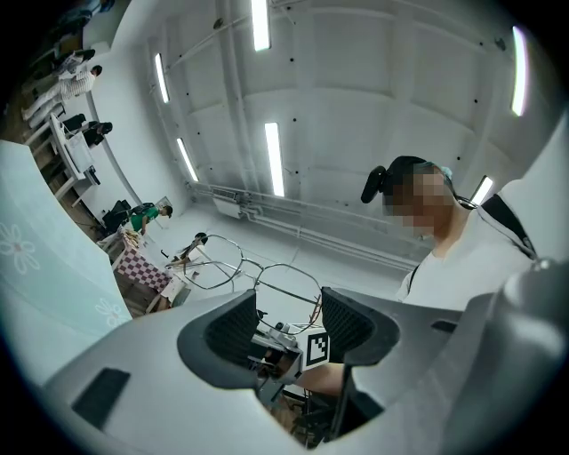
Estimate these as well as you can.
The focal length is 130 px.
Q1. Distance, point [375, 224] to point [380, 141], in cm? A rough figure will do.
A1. 184

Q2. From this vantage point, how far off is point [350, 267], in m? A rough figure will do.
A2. 2.94

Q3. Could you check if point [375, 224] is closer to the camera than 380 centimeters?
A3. Yes.

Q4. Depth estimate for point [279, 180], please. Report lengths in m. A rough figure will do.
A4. 2.17

